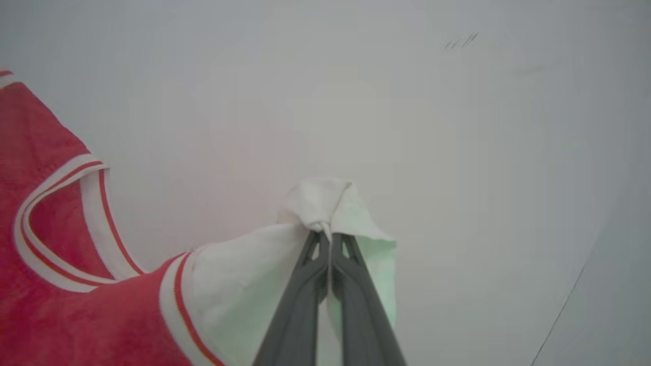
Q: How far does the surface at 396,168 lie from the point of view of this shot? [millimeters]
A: 372
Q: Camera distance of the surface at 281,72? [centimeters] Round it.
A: 39
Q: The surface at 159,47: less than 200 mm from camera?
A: no
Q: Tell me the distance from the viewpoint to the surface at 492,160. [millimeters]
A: 356
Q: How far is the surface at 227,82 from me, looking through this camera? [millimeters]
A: 396
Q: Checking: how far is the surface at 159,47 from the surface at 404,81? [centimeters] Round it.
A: 39
